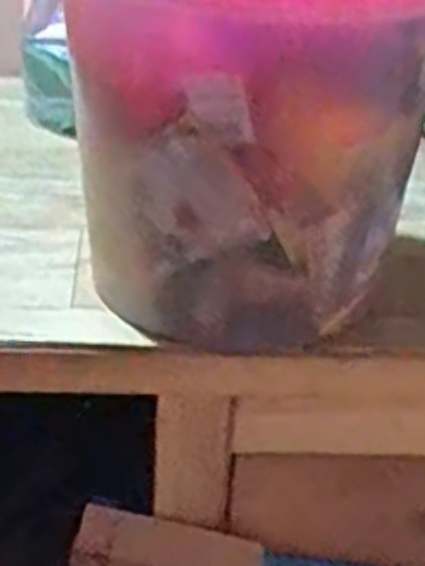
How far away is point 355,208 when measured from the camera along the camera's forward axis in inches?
24.92

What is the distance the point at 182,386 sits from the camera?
0.672 m

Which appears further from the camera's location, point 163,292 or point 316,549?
point 316,549

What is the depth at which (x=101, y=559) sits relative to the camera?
715mm

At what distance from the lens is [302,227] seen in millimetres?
617

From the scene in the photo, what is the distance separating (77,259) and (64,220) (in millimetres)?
65

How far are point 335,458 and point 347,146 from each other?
0.781 ft

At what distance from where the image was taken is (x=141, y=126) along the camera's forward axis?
620 millimetres

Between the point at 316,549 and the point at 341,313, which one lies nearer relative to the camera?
the point at 341,313

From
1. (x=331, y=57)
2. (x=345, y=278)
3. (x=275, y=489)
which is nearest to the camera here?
(x=331, y=57)

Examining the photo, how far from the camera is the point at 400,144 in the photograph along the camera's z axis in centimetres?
63.2

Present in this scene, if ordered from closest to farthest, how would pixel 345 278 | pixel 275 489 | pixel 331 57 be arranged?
pixel 331 57
pixel 345 278
pixel 275 489

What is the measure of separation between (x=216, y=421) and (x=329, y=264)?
0.138 m

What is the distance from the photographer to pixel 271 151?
58.7 centimetres

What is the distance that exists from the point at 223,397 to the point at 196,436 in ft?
0.133

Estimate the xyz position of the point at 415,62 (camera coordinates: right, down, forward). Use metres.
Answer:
(0.120, -0.130, 0.594)

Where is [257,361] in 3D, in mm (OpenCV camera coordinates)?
(31, 53, 663)

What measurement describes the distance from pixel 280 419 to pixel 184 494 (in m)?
0.098

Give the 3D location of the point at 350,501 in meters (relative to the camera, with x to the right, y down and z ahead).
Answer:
(0.105, 0.166, 0.736)

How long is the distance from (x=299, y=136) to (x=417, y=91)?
3.35 inches

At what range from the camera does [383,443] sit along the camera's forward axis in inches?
27.84

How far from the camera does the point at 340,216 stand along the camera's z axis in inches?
24.80
